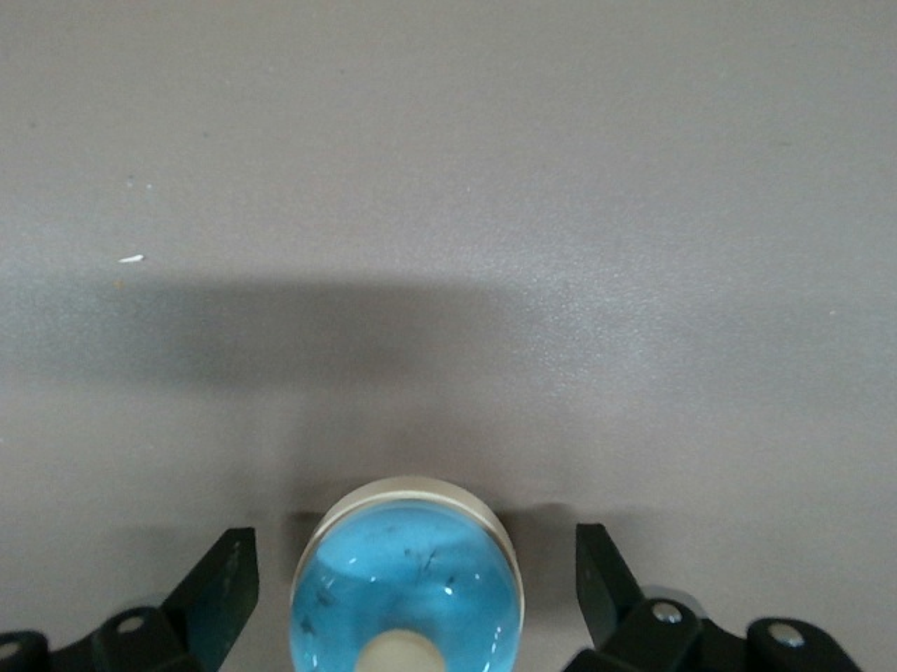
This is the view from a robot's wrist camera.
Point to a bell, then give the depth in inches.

<404, 583>, 5 inches

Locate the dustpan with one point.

Can't see any dustpan.

